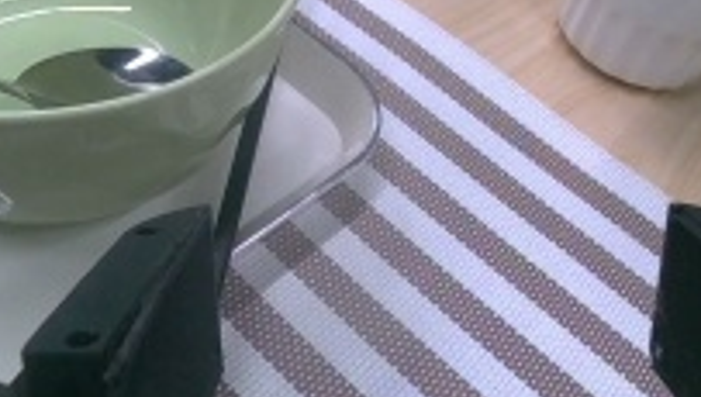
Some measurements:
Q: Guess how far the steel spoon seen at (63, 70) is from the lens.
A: It's roughly 197 mm from the lens.
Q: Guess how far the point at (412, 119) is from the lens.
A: It's roughly 249 mm from the lens.
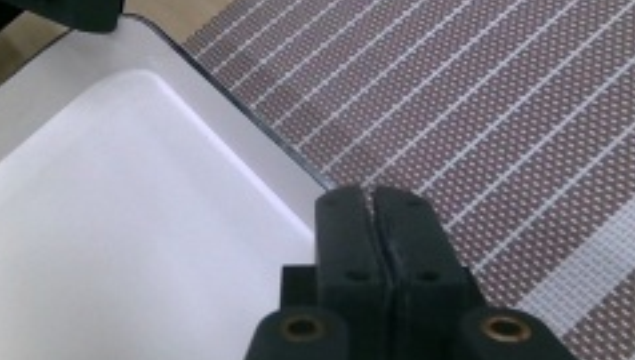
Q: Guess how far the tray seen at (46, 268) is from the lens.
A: It's roughly 176 mm from the lens.
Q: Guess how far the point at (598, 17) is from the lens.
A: It's roughly 159 mm from the lens.
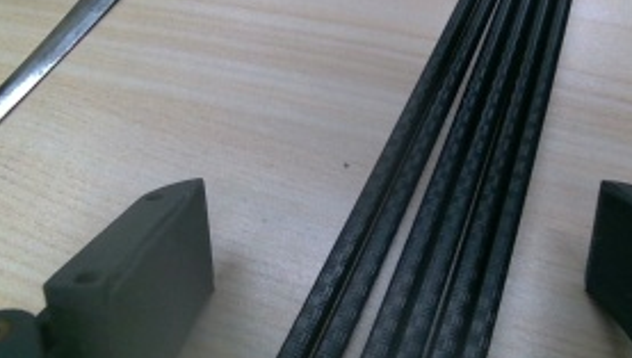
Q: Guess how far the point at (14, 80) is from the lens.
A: It's roughly 137 mm from the lens.
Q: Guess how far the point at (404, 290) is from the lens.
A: It's roughly 99 mm from the lens.
